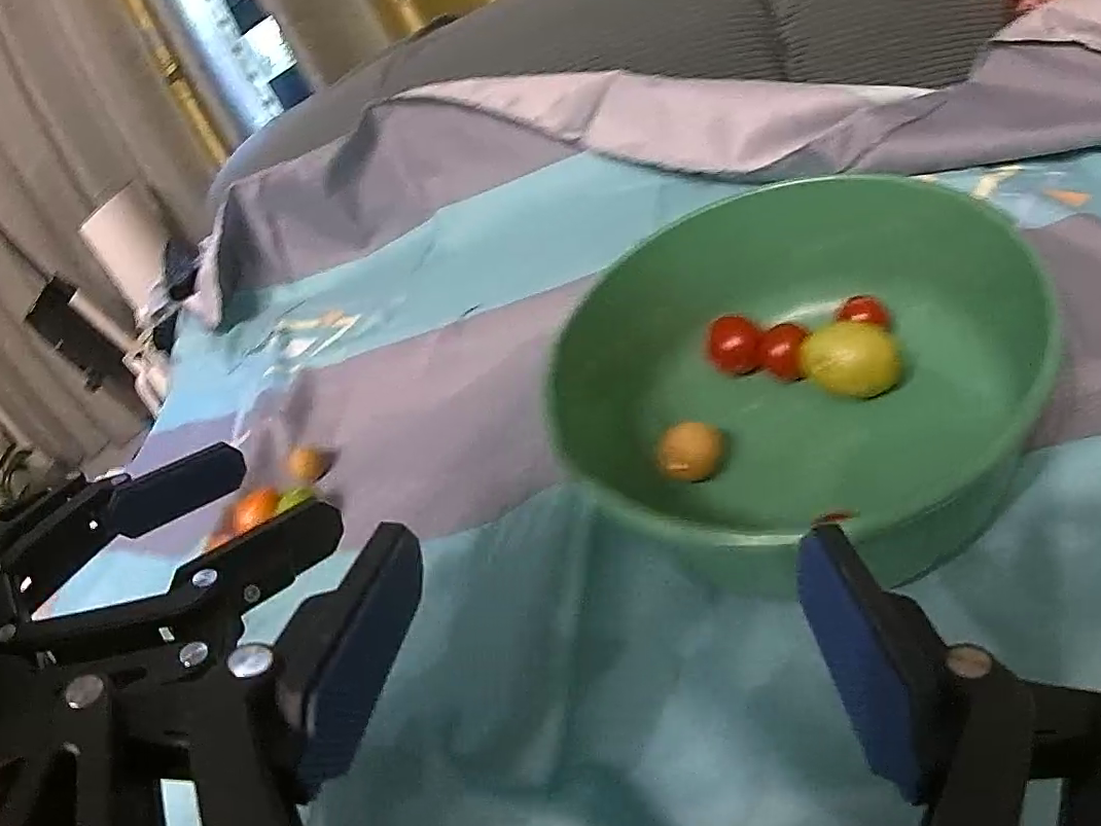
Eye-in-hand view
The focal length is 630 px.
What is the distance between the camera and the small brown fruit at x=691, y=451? ~27.6 centimetres
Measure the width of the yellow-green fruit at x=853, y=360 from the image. ~3.4 centimetres
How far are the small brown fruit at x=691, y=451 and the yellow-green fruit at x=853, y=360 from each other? ~8.3 centimetres
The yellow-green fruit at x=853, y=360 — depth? ~26.7 centimetres
